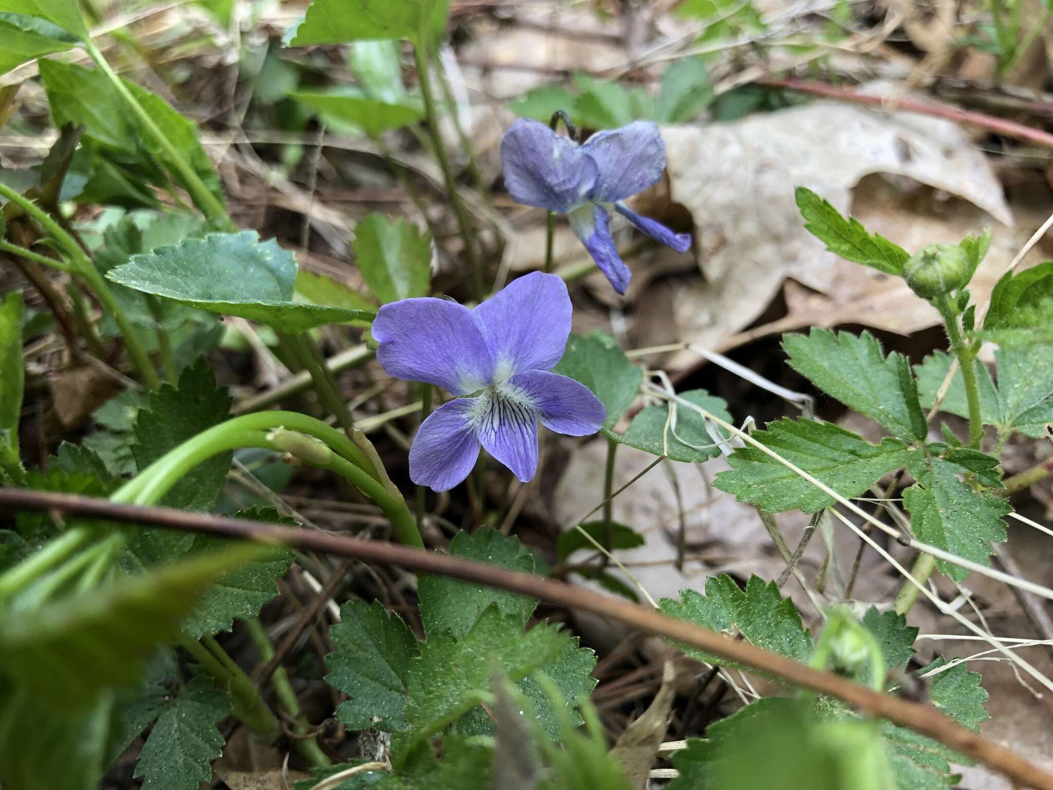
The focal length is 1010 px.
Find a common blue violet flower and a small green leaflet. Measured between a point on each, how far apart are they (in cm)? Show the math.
Common blue violet flower: pixel (487, 375), depth ≈ 9.0 cm
Small green leaflet: pixel (231, 281), depth ≈ 9.3 cm
Offset across the image ≈ 2.5 cm
Depth offset = 9.3 - 9.0 = 0.3 cm
Distance = √(offset across the image² + depth offset²) = √(2.5² + 0.3²) = 2.5 cm
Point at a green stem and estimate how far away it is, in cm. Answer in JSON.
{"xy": [449, 171], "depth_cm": 13.5}
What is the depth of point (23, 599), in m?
0.06
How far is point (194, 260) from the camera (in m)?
0.09
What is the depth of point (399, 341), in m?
0.08
